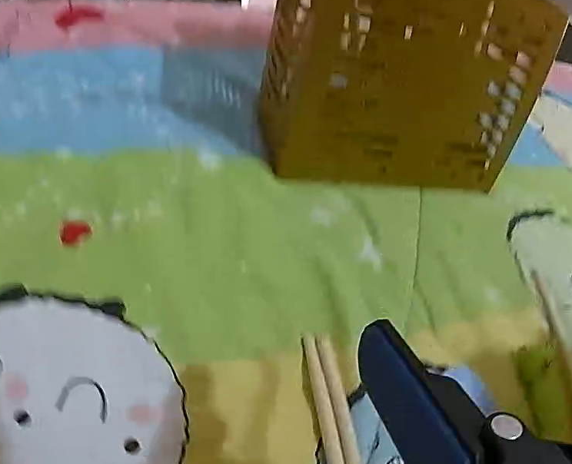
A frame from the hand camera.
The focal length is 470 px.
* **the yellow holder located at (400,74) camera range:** 0.222 m
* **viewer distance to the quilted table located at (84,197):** 0.209 m
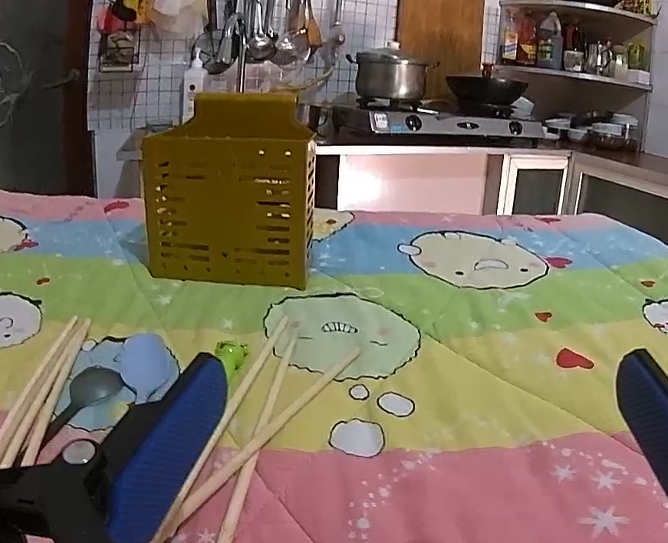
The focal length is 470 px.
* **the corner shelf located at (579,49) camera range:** 1.774 m
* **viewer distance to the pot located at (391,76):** 1.435 m
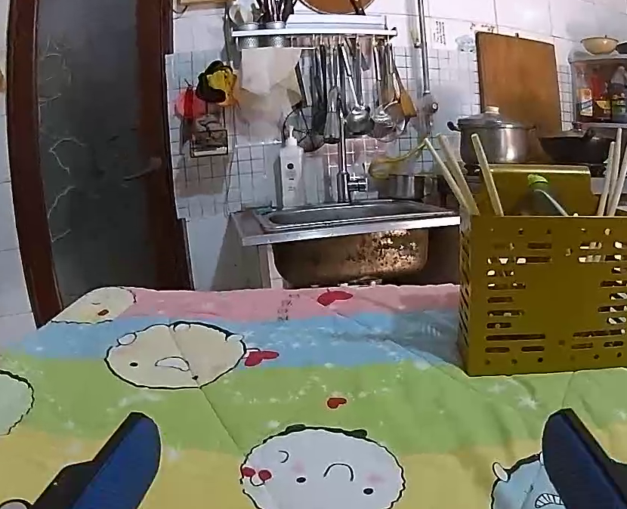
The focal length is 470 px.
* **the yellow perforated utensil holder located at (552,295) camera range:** 0.327 m
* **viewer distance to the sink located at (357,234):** 1.145 m
